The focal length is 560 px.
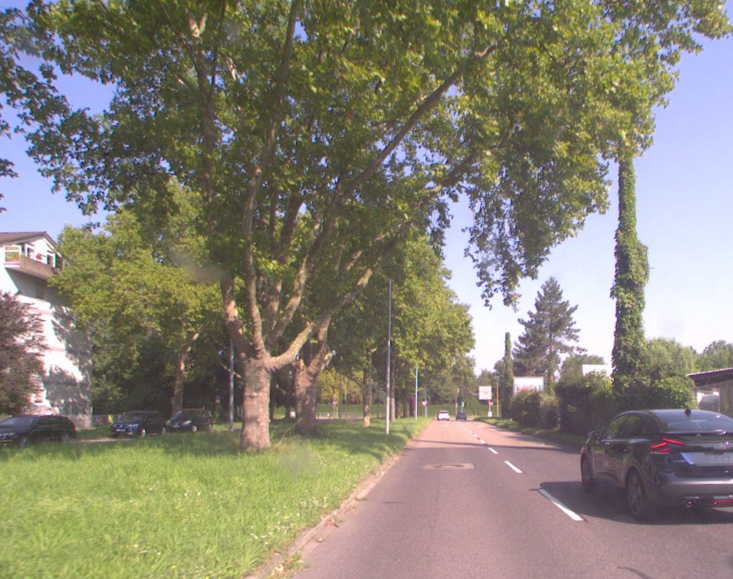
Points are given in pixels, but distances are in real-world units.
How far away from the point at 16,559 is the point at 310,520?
329 centimetres

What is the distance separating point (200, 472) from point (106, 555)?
4.44m

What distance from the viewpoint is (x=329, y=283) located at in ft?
50.1

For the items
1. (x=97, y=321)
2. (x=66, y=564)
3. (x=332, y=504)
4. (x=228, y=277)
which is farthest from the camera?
(x=97, y=321)

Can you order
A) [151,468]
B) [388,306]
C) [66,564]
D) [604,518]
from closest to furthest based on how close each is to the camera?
[66,564] < [604,518] < [151,468] < [388,306]

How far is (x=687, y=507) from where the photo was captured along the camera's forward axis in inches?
231

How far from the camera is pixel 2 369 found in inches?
1499

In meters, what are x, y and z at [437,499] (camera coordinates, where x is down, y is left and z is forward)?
(3.54, -1.23, 9.19)

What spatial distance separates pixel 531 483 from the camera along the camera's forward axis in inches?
426

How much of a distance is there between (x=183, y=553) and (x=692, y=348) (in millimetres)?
75572

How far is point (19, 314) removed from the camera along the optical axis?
3895 cm

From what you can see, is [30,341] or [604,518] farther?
[30,341]

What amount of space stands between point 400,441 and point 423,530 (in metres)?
15.6

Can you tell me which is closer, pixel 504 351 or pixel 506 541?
pixel 506 541

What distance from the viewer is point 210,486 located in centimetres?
822

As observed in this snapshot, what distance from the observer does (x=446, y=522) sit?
718 cm

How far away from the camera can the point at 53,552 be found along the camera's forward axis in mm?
4674

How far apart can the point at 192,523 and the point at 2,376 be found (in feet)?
126

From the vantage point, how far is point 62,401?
5010 cm

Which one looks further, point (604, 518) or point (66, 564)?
point (604, 518)

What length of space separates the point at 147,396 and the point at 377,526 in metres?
66.4

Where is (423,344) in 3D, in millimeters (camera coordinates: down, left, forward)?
(3769, -4198, 39495)

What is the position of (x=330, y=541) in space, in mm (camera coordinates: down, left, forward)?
(2888, 414, 6277)
